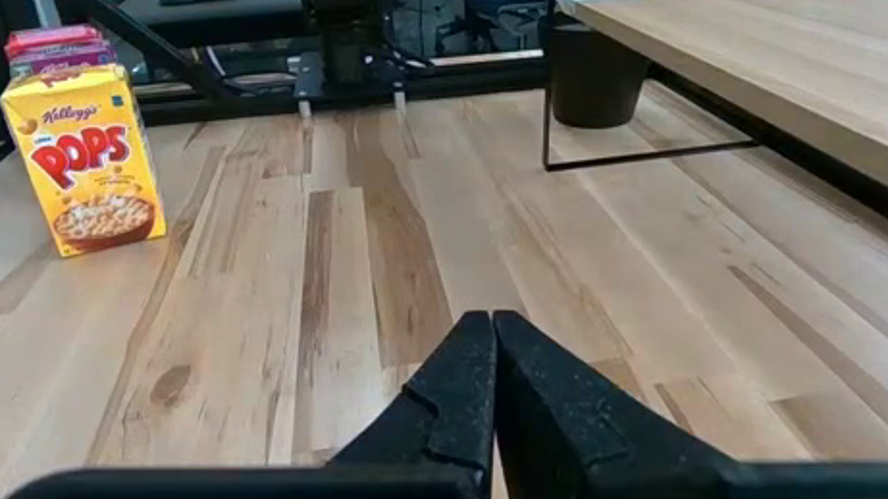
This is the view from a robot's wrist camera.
Prompt: How far ahead of your fingertips is the yellow box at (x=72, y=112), counting only the way the gripper faces?
Response: Approx. 313 millimetres.

Prompt: Can you see if the yellow box is left of the fingertips? Answer yes or no.
Response: yes

